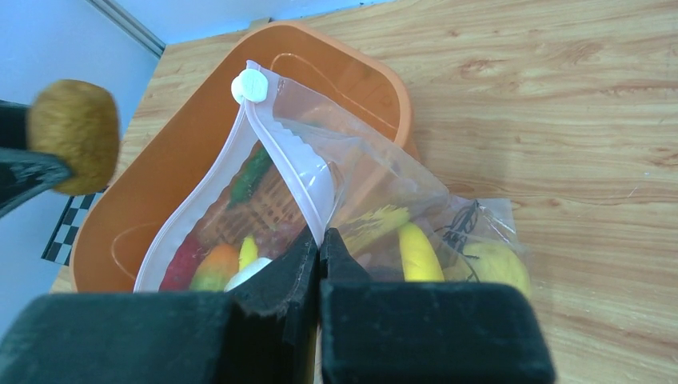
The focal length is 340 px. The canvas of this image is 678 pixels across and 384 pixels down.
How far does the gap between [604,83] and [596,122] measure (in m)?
0.050

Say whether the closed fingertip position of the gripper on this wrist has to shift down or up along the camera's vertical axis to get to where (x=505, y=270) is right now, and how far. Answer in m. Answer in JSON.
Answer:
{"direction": "down", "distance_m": 0.055}

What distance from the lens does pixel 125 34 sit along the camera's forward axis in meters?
0.811

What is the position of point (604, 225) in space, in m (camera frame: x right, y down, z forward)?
(0.259, 0.034, 0.326)

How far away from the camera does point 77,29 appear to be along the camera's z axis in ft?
2.384

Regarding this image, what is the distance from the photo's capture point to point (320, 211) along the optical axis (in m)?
0.127

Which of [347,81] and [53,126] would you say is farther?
[347,81]

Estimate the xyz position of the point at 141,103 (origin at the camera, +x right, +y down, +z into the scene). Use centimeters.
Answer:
(-45.4, -20.2, 79.8)

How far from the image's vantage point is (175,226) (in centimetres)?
17.3

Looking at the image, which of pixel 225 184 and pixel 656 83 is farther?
pixel 656 83

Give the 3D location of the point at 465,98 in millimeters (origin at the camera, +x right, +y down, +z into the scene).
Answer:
(168, -117, 440)

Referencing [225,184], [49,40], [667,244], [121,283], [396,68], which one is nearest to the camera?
[225,184]

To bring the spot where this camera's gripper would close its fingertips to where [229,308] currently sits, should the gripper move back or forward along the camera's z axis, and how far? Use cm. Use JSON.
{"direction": "back", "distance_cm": 11.2}

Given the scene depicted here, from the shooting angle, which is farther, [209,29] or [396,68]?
[209,29]

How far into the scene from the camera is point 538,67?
41.4 centimetres

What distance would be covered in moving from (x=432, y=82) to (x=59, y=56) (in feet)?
2.463

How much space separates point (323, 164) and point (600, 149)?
350 millimetres

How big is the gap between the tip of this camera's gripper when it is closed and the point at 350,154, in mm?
45

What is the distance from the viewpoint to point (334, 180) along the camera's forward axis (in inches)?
5.65

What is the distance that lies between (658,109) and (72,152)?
1.640ft

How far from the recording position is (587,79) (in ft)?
1.259

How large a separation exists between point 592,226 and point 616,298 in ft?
0.220

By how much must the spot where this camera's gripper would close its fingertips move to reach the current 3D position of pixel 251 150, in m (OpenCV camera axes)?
(-0.034, -0.037, 0.015)

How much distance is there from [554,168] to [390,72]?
0.215 m

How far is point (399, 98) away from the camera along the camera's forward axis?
0.276 metres

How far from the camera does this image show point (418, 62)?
0.496m

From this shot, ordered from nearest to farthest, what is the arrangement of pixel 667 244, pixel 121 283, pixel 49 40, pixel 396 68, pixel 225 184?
pixel 225 184, pixel 667 244, pixel 121 283, pixel 396 68, pixel 49 40
